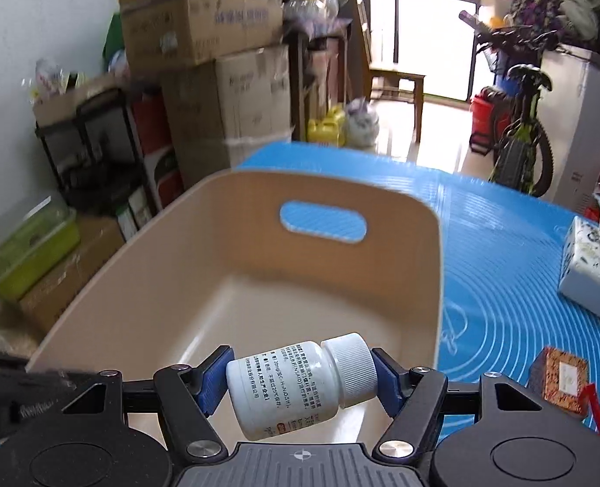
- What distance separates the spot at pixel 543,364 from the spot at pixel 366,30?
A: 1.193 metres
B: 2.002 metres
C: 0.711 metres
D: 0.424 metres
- B: 2.002 metres
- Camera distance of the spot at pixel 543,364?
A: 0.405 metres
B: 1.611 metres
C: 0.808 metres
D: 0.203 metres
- D: 0.203 metres
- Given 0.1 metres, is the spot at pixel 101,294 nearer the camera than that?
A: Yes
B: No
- B: No
